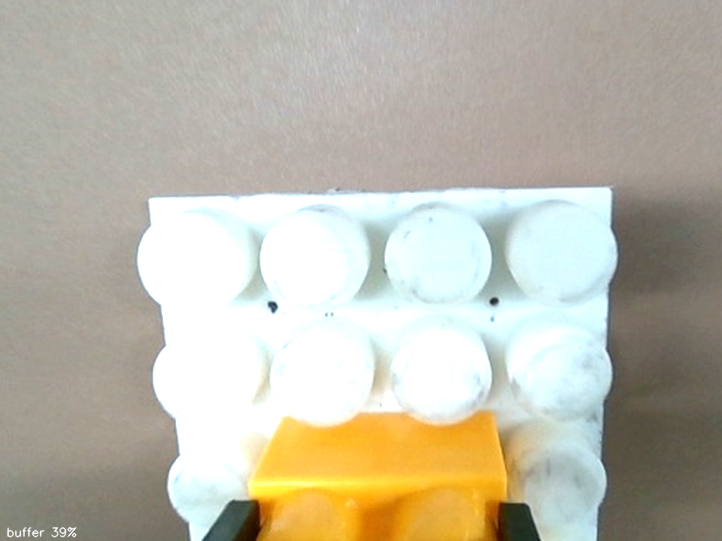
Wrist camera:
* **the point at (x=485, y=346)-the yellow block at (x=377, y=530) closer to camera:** The yellow block at (x=377, y=530).
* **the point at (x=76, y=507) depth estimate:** 21.4 cm.
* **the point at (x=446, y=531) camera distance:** 13.2 cm.
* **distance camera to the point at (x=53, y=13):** 17.9 cm.
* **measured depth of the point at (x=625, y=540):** 19.6 cm.
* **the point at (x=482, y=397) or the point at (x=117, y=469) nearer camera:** The point at (x=482, y=397).
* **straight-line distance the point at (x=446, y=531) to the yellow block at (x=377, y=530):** 2.1 cm.
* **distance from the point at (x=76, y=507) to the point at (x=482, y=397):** 14.2 cm.
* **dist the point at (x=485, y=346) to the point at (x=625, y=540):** 8.6 cm.
